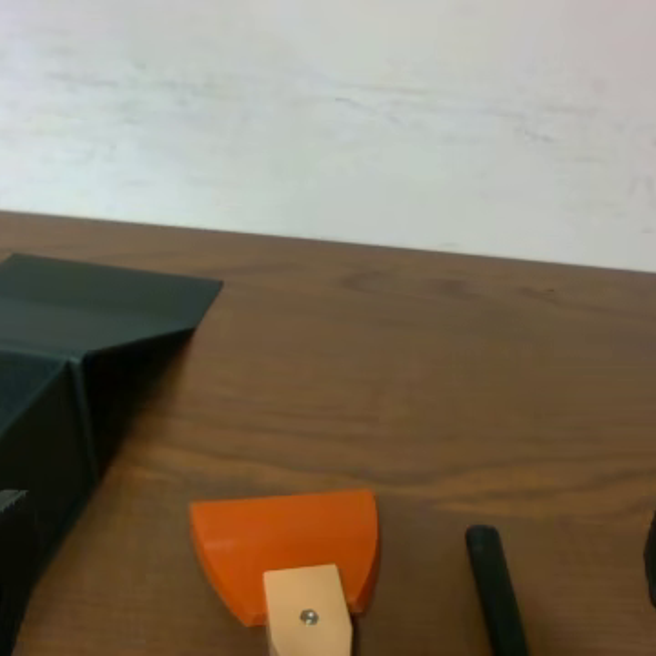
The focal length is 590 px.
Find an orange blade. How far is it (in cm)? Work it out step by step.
Position in the image: (266, 534)
Edge pixels: (204, 565), (376, 552)
Size in the image = √((376 − 204)² + (565 − 552)²) = 172 px
Actual size ≈ 8.1 cm
Depth = focal length × actual size / size in the image = 590 × 8.1 / 172 = 27.8 cm
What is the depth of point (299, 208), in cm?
58.9
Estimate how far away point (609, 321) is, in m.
0.514
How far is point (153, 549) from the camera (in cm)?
28.6
